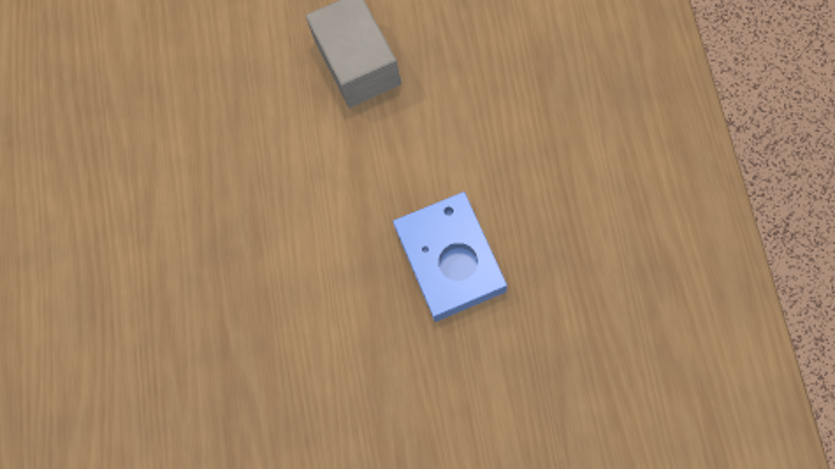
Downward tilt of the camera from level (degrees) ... 70
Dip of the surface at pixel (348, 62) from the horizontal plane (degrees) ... 0
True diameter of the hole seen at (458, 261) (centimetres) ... 3.0
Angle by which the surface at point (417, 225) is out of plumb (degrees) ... 90
